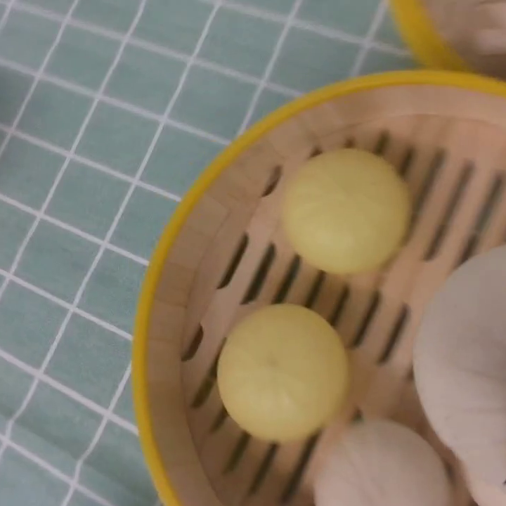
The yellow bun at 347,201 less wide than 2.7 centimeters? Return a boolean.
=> false
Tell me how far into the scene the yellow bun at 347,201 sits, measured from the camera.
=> 26.6 centimeters
